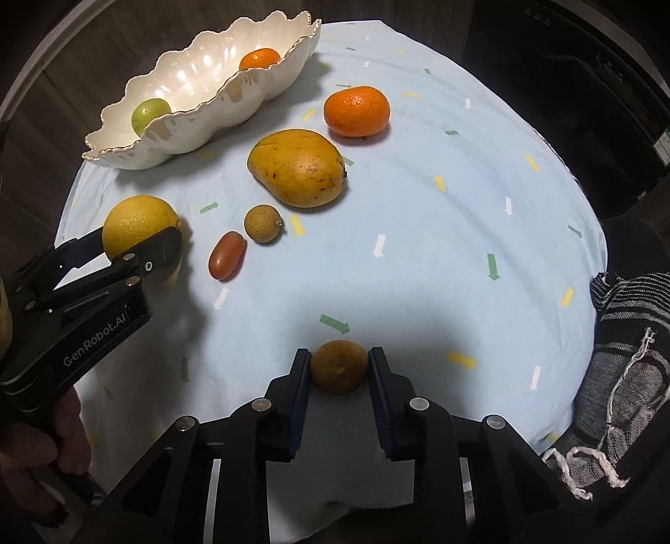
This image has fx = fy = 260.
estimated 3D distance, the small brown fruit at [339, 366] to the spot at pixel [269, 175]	11.1 centimetres
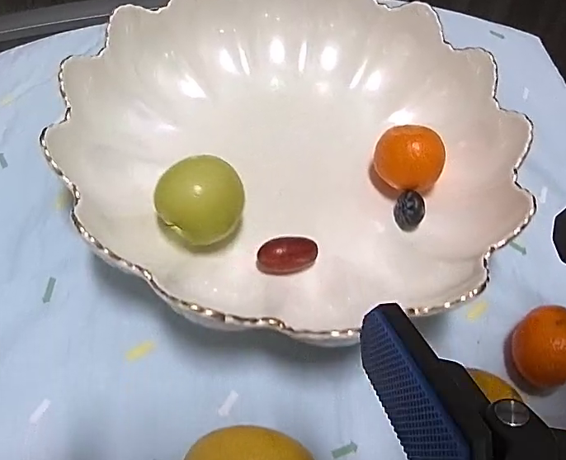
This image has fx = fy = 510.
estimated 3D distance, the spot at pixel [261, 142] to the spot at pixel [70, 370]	19.0 centimetres
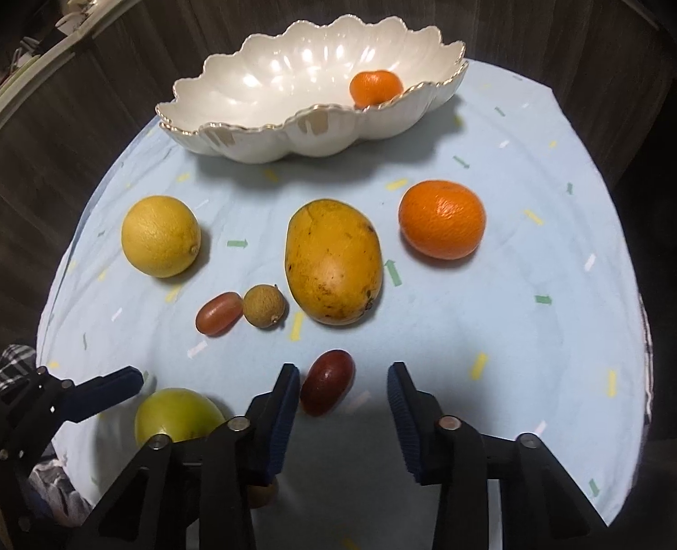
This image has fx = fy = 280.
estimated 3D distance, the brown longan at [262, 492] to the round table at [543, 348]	15.8 centimetres
